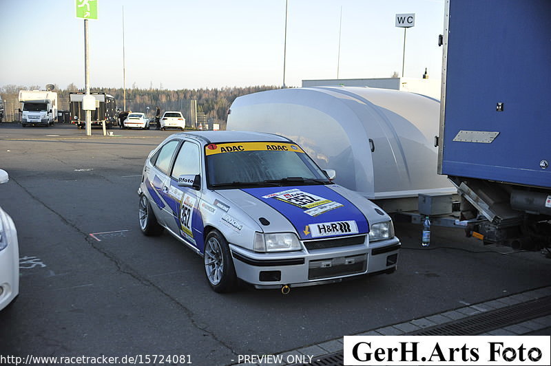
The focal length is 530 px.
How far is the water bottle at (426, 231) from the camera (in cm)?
697.3
